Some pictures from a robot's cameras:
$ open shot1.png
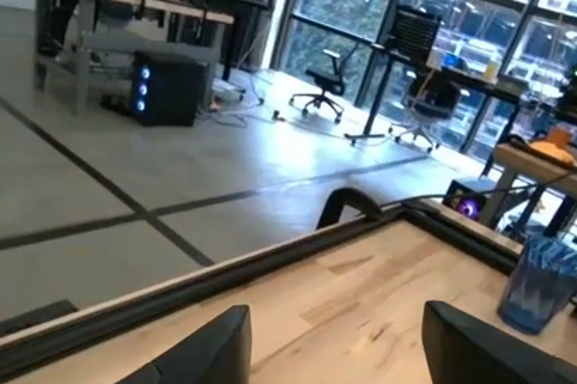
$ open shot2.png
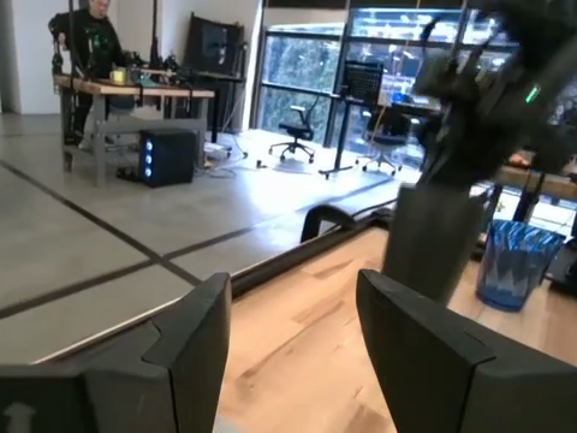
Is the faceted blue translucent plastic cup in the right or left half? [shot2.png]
right
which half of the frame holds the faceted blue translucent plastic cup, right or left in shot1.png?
right
